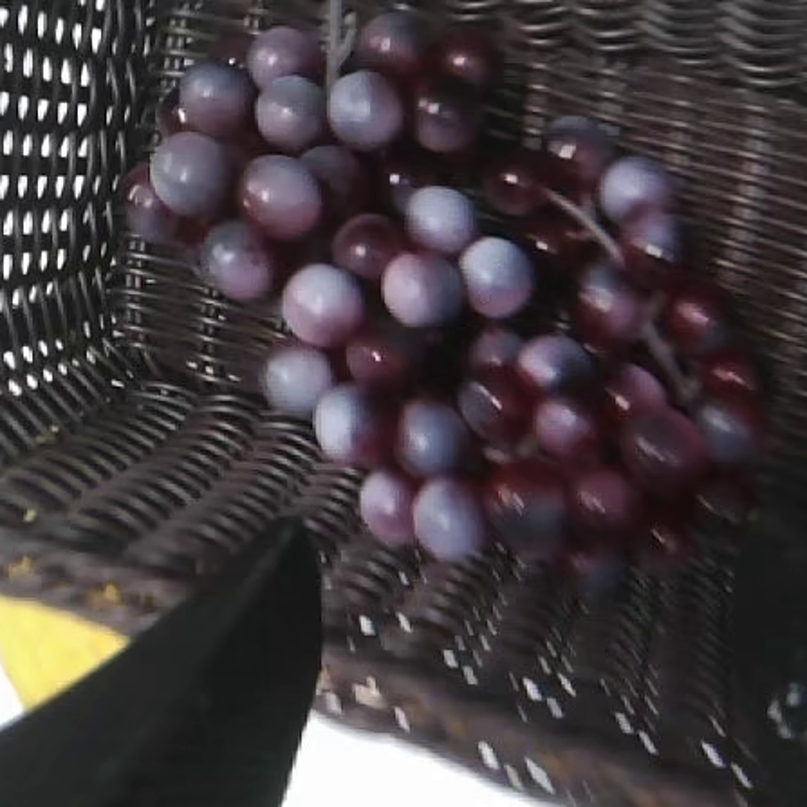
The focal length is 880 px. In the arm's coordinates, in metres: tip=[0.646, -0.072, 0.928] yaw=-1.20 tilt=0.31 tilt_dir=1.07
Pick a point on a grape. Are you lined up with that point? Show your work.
Grape: at (493, 405)
Where the gripper would land: (608, 419)
Error right in the picture ≈ -0.030 m
Error up in the picture ≈ 0.003 m
Picture right, in the arm's axes = (cos(yaw), sin(yaw)) = (cos(-1.20), sin(-1.20)) = (0.362, -0.932)
Picture up, in the arm's axes = (-sin(yaw), cos(yaw)) = (0.932, 0.362)
Move = error right × picture right + error up × picture up = -0.030 × (0.362, -0.932) + 0.003 × (0.932, 0.362) = (-0.008, 0.029) m
Goal = tip + move = (0.646, -0.072) + (-0.008, 0.029) = (0.638, -0.043) m
Length of the move = √((-0.008)² + 0.029²) = 0.030 m
Lined up (within 0.02 m)? 0.030 ≥ 0.02, so no
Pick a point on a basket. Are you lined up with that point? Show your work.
Basket: at (551, 741)
Where the gripper would land: (608, 419)
Error right in the picture ≈ -0.004 m
Error up in the picture ≈ -0.049 m
Picture right, in the arm's axes = (cos(yaw), sin(yaw)) = (cos(-1.20), sin(-1.20)) = (0.362, -0.932)
Picture up, in the arm's axes = (-sin(yaw), cos(yaw)) = (0.932, 0.362)
Move = error right × picture right + error up × picture up = -0.004 × (0.362, -0.932) + (-0.049) × (0.932, 0.362) = (-0.047, -0.014) m
Goal = tip + move = (0.646, -0.072) + (-0.047, -0.014) = (0.599, -0.086) m
Length of the move = √((-0.047)² + (-0.014)²) = 0.049 m
Lined up (within 0.02 m)? 0.049 ≥ 0.02, so no
